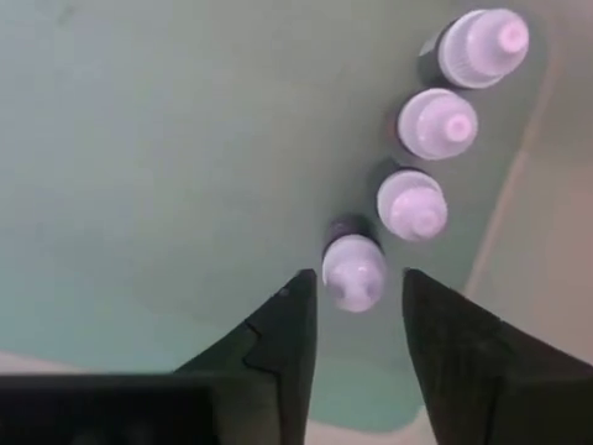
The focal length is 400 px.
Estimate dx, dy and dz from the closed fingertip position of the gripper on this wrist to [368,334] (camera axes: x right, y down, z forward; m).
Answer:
(0.007, 0.023, 0.041)

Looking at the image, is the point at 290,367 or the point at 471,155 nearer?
the point at 290,367

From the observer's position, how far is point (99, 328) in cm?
15.9

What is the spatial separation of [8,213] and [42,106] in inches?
1.61

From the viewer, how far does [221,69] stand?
129 mm

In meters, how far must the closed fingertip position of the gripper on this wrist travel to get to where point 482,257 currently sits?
0.055

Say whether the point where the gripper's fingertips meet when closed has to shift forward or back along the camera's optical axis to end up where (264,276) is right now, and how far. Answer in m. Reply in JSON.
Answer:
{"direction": "forward", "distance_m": 0.039}

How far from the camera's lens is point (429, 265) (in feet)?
0.458

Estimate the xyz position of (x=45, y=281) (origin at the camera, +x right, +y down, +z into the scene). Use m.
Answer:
(-0.092, 0.022, 0.155)

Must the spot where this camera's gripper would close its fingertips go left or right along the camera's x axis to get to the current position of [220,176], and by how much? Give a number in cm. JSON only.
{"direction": "left", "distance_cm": 4.6}

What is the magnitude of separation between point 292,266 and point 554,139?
0.098 meters

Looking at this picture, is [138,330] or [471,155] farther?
[138,330]

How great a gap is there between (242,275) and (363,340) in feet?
0.169

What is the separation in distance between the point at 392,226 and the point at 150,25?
0.097 m

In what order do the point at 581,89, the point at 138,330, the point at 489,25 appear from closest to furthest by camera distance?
the point at 489,25
the point at 581,89
the point at 138,330

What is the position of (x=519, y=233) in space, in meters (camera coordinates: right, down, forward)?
(0.078, 0.004, 0.134)

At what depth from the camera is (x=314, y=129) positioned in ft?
0.430

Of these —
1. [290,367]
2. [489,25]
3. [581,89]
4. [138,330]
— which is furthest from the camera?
[138,330]

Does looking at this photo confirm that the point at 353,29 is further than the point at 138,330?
No

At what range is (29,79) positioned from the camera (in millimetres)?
136

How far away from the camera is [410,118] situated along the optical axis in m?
0.097

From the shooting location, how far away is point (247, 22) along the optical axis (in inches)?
4.92

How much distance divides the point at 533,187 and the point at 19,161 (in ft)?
0.575

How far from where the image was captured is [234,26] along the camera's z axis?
12.6 cm

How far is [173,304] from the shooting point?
153 mm

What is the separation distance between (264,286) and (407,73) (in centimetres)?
8.7

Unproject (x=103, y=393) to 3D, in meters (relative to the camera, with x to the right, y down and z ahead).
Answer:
(-0.018, 0.016, 0.039)
